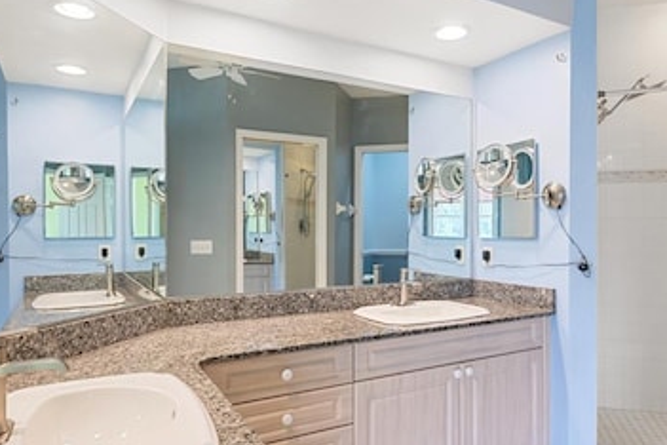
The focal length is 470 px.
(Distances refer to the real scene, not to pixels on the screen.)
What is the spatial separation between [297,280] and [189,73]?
1.04 meters

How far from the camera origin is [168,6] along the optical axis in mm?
2010

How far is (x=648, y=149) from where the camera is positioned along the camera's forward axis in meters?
2.73

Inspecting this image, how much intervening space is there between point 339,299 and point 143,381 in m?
1.23

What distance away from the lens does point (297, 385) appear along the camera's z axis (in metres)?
1.67

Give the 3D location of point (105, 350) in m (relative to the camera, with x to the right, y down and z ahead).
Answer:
(-0.74, 0.42, 1.61)

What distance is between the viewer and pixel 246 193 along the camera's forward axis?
87.1 inches

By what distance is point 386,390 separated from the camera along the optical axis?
1826 mm

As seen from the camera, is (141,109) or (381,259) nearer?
(141,109)

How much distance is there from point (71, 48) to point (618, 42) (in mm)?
2907

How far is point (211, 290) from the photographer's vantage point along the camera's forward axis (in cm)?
210

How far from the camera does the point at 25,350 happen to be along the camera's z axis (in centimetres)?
140

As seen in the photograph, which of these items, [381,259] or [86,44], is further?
[381,259]

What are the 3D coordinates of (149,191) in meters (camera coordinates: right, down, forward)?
(-0.71, -0.12, 1.92)

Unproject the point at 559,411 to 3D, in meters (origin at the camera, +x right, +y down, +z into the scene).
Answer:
(1.11, 0.93, 2.22)

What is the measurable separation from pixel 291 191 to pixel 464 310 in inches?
40.3

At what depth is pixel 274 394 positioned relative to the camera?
5.36 feet

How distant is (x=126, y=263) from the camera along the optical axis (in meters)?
1.83

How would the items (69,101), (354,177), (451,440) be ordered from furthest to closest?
1. (354,177)
2. (451,440)
3. (69,101)

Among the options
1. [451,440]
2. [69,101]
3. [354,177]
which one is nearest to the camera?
[69,101]

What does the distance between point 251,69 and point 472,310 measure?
5.01ft

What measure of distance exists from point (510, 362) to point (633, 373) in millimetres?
1233
